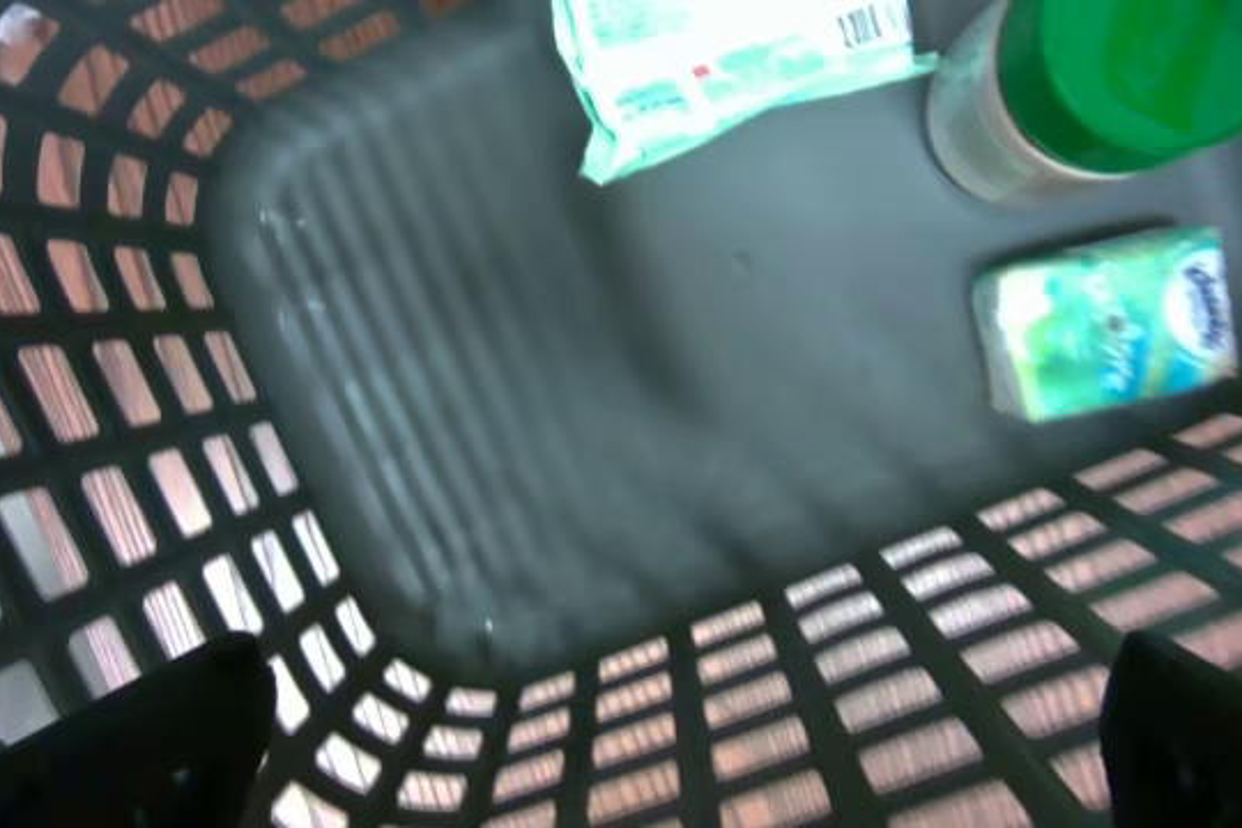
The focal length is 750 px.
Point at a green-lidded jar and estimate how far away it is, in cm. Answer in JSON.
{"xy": [1107, 83], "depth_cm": 18.5}
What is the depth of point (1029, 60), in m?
0.19
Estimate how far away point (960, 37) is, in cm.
24.4
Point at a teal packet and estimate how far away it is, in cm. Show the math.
Location: (1107, 313)
Edge pixels: (1091, 246), (1123, 404)
Apparent size = √((1123 − 1091)² + (404 − 246)²) = 161 px
Actual size ≈ 5.4 cm
Depth = focal length × actual size ÷ apparent size = 750 × 5.4 ÷ 161 = 25.2 cm
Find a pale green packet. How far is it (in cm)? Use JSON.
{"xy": [681, 65], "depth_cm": 24.0}
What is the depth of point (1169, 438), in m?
0.26
